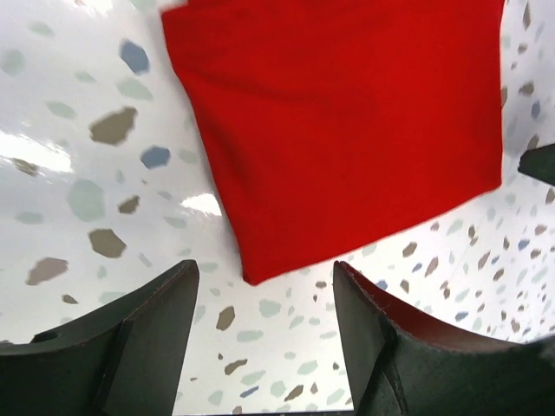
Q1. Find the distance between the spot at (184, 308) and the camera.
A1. Depth: 12.5 cm.

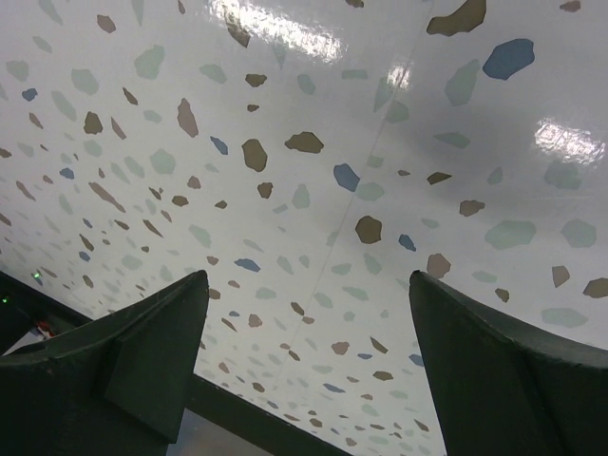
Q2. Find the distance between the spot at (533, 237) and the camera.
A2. Depth: 16.5 cm.

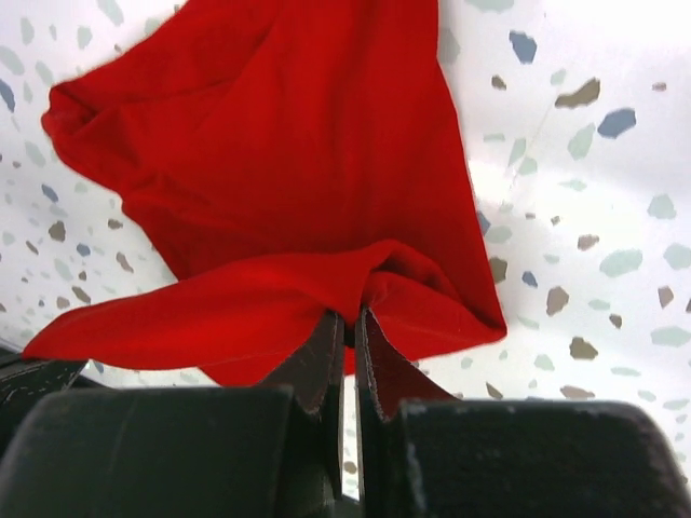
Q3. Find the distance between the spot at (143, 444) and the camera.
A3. Depth: 3.1 cm.

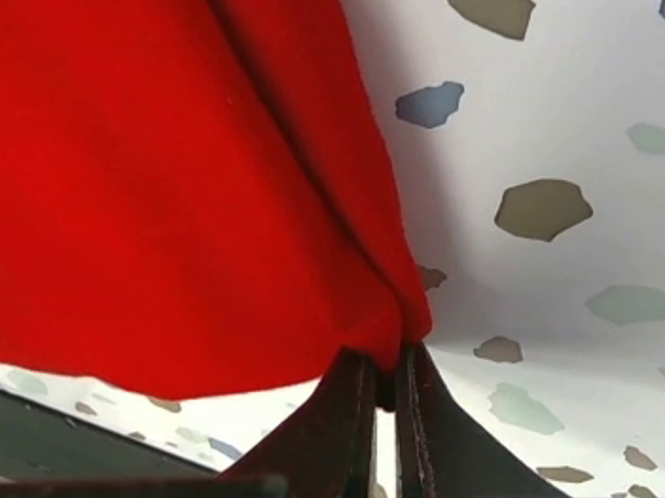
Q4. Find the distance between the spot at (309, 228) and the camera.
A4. Depth: 12.2 cm.

